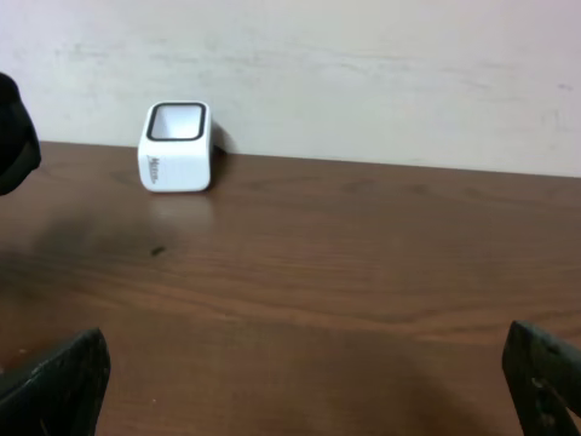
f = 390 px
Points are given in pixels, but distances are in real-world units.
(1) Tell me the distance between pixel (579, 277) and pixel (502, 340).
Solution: 13 cm
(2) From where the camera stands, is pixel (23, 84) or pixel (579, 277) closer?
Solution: pixel (579, 277)
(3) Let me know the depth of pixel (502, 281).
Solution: 36 cm
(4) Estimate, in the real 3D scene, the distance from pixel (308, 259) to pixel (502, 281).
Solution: 19 cm
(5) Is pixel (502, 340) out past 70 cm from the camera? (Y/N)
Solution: N
